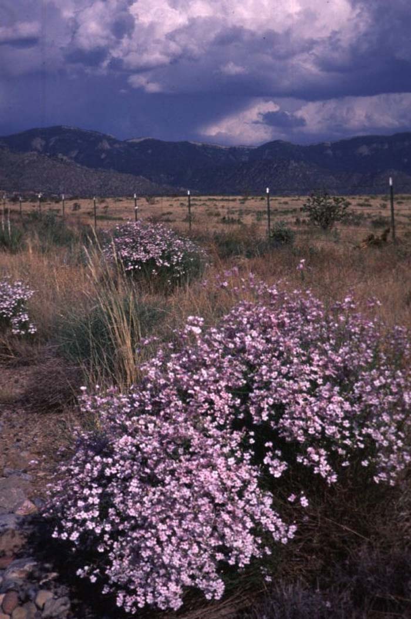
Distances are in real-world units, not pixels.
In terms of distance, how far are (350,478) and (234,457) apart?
0.60 metres

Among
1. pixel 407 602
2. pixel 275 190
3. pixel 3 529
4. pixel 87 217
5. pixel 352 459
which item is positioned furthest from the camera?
pixel 87 217

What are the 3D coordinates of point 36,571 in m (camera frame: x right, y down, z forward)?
(-0.91, 1.41, 3.90)

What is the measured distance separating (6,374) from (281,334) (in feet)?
14.0

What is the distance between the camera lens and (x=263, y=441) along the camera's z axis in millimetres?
3820

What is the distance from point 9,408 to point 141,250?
14.1 ft

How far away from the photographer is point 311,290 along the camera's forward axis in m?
6.98

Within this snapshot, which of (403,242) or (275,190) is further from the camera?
(275,190)

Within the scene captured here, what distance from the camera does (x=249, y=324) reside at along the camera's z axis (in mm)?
4336

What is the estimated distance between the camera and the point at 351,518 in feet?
11.8

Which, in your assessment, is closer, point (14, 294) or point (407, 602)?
point (407, 602)

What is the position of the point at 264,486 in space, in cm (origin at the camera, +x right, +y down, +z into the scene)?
(30, 91, 372)

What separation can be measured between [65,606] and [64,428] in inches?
86.6

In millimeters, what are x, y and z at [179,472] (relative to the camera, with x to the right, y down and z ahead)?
(-121, 758, 3357)

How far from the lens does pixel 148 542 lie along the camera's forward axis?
3184 millimetres

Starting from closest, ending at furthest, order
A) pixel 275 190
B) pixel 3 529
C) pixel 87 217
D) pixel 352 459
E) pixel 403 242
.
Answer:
1. pixel 352 459
2. pixel 3 529
3. pixel 403 242
4. pixel 275 190
5. pixel 87 217

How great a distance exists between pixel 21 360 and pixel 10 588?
435cm

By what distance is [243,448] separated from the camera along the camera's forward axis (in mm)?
3781

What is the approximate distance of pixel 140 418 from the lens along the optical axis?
372 centimetres

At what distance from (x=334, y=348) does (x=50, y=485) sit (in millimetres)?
1743

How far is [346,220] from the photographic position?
86.9 ft

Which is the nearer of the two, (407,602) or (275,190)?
(407,602)

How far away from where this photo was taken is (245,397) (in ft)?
12.9
